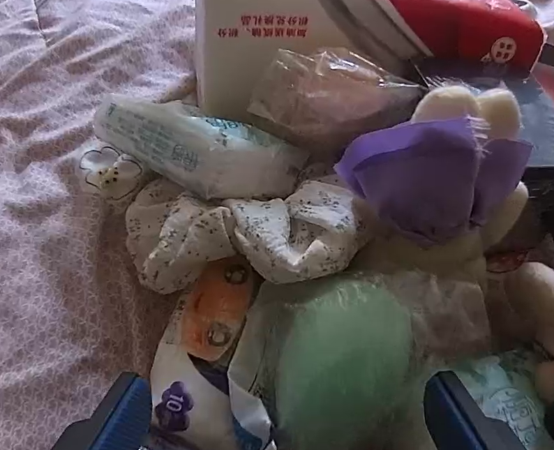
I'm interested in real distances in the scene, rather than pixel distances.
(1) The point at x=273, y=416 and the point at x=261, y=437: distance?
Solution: 7 mm.
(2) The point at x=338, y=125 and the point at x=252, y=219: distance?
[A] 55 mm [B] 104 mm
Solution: A
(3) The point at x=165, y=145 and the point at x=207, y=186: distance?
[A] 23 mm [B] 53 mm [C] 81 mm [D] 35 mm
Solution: A
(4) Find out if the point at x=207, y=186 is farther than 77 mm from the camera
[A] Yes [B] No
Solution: A
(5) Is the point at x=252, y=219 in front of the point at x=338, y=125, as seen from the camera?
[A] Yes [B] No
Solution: A
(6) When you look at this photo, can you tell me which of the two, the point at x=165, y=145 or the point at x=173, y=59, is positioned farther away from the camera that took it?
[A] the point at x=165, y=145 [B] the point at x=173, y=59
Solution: B
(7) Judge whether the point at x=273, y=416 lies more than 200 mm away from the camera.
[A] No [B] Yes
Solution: A
